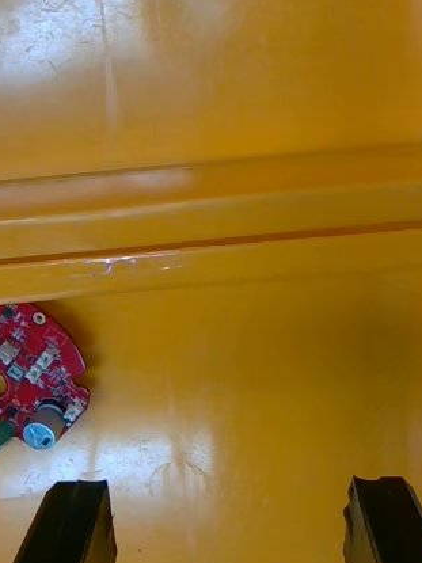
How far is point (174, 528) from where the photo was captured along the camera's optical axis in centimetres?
31.2

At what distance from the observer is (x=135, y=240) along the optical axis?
0.620ft

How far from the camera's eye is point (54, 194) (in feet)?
0.710

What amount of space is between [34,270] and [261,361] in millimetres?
128

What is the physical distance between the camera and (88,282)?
0.638ft

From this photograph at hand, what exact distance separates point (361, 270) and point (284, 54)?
0.341 feet

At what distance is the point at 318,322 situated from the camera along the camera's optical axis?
0.267 meters

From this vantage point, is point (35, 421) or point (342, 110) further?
point (35, 421)

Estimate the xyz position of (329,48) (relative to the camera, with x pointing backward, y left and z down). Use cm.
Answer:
(-22.4, -5.2, -10.2)

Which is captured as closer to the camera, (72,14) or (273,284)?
(72,14)

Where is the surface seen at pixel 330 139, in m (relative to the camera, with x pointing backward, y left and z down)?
(-0.237, -0.054, -0.065)

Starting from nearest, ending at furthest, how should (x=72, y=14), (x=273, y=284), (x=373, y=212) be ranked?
(x=373, y=212) → (x=72, y=14) → (x=273, y=284)

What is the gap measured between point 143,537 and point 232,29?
0.903 feet

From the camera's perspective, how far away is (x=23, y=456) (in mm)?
297

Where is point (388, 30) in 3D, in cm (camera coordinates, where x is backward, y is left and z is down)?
(-22.1, -7.7, -10.9)

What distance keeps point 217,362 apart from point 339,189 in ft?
0.413

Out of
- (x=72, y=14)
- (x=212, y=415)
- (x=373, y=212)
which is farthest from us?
(x=212, y=415)

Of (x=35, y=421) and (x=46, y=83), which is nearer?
(x=46, y=83)

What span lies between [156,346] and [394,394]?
12.6 centimetres

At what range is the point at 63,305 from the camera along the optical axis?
266 millimetres

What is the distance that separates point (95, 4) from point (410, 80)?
0.463 ft

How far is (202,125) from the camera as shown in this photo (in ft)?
0.776

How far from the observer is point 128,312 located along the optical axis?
0.267 meters
